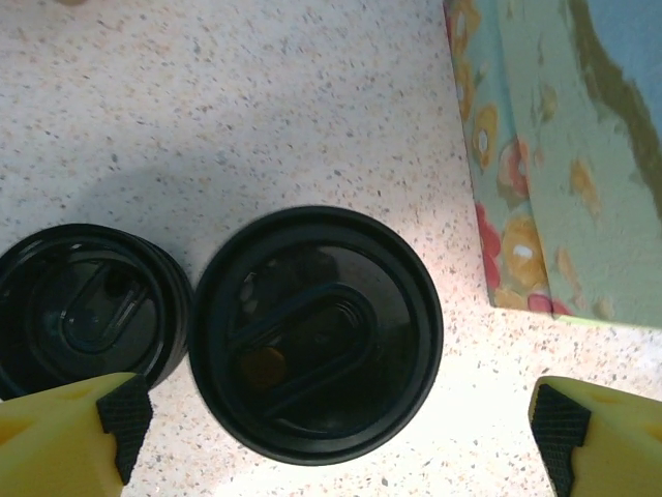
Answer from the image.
1. What depth does the camera see the surface at (x=565, y=53) at?
6.1 inches or so.
2. Which sits closer to the camera, the lidded cup at (x=316, y=331) or the table at (x=260, y=93), in this frame?
Going with the lidded cup.
3. Is the surface at (x=408, y=446) more distant from the camera than 7 inches?
Yes.
4. Guess how far the surface at (x=146, y=363) is from the lens.
The surface at (x=146, y=363) sits about 7.5 inches away.
5. What's the range from the camera to the surface at (x=311, y=474)?
That's 9.4 inches.
